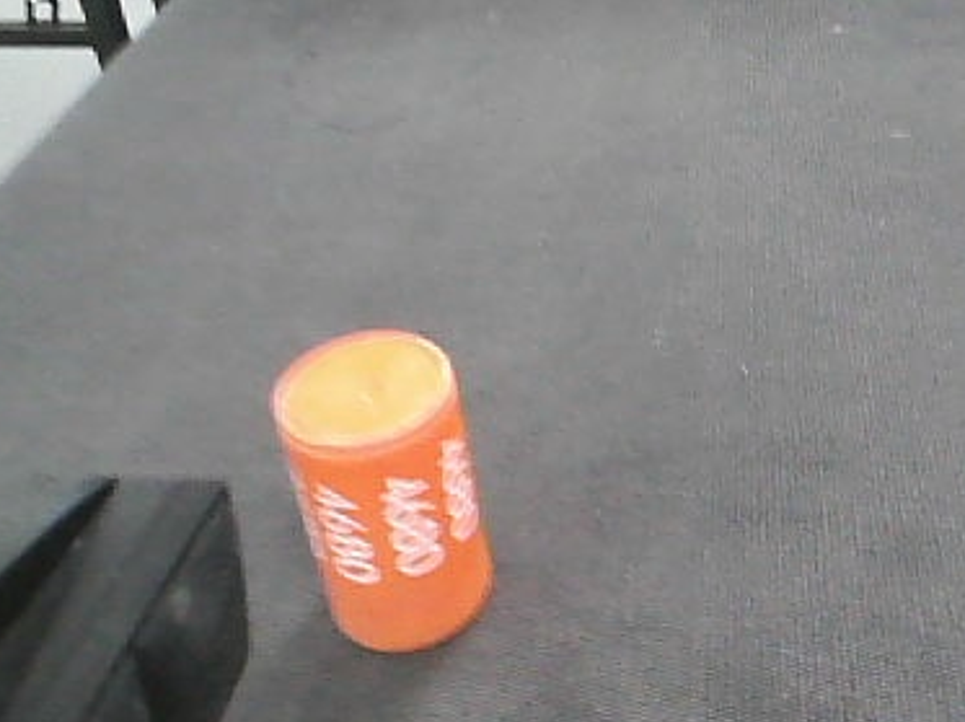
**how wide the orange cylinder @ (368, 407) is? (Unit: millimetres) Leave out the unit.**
44

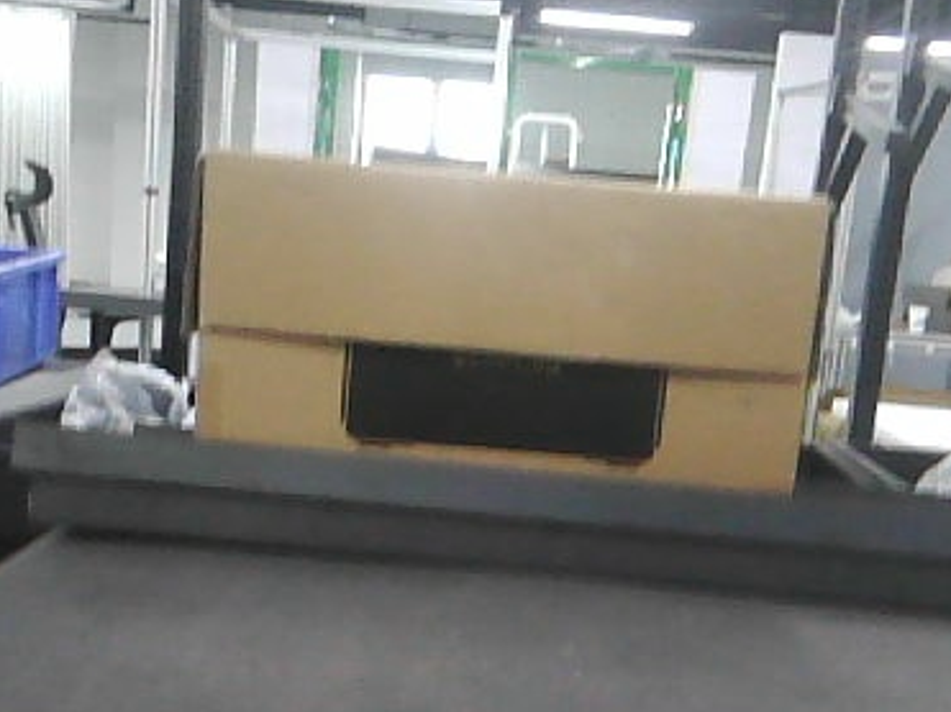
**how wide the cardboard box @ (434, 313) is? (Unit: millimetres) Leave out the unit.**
209

